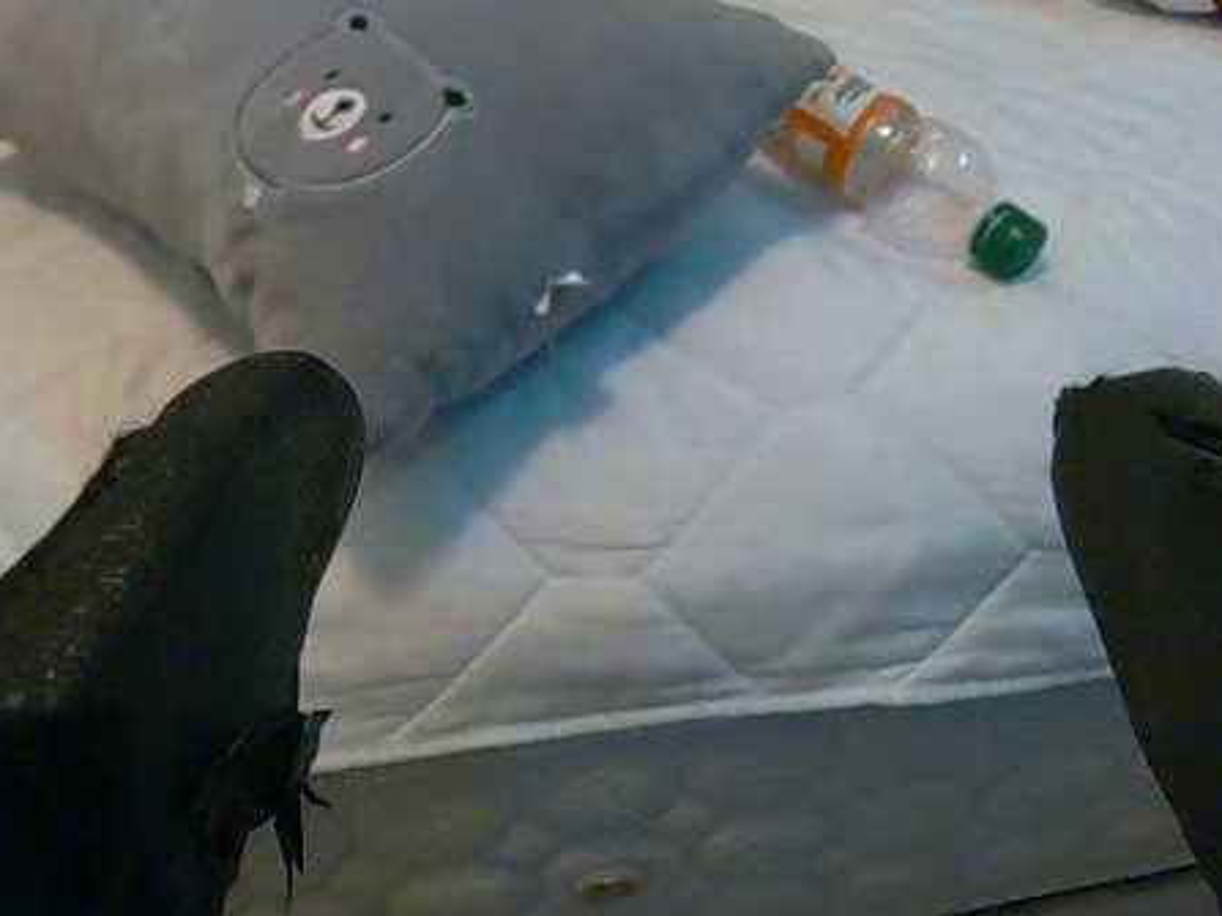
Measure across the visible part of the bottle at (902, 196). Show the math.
Physical size ≈ 6.0 cm
Edges: (873, 234), (956, 129)
Apparent size = √((956 - 873)² + (234 - 129)²) = 134 px
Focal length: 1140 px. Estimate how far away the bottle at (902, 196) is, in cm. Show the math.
Depth = focal length × physical size / apparent size = 1140 × 6.0 / 134 = 51.0 cm
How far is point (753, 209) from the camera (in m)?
0.542
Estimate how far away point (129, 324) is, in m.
0.528
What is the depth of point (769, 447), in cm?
44.9
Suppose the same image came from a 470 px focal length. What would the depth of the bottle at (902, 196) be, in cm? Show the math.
Depth = focal length × physical size / apparent size = 470 × 6.0 / 134 = 21.0 cm
